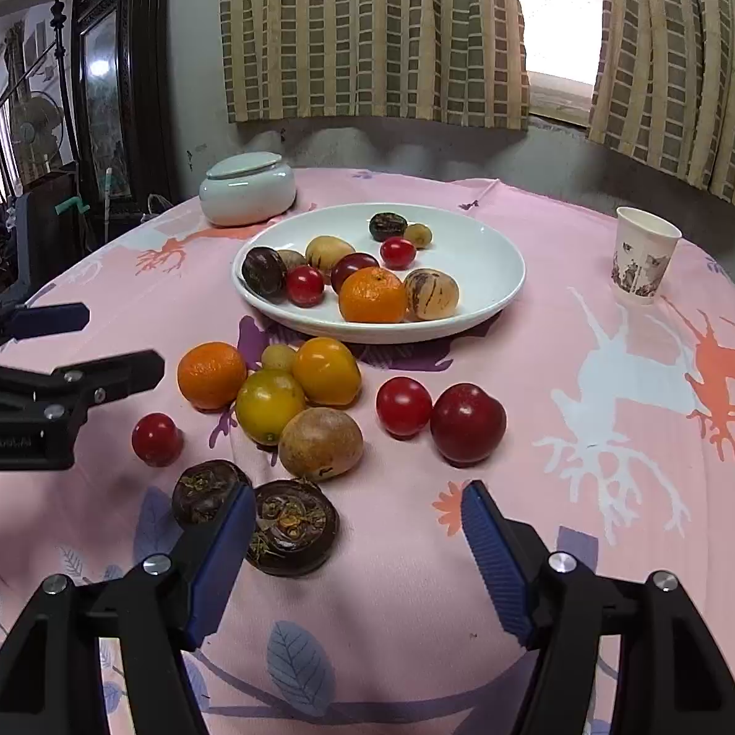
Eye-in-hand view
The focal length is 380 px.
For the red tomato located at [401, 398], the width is 3 centimeters.
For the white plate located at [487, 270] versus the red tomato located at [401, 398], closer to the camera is the red tomato.
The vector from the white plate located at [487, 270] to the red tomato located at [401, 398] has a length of 20 centimeters.
